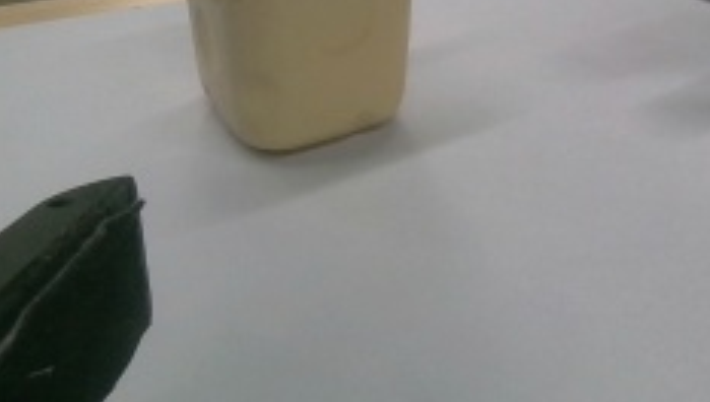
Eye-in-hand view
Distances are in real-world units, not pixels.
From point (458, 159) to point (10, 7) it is 36cm.
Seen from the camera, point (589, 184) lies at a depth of 28cm.
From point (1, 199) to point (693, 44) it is 37cm.
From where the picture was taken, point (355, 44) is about 27cm away.
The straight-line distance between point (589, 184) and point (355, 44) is 11cm.
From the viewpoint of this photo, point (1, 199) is 27cm away.
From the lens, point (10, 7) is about 47cm away.
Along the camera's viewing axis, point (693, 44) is 38cm out.
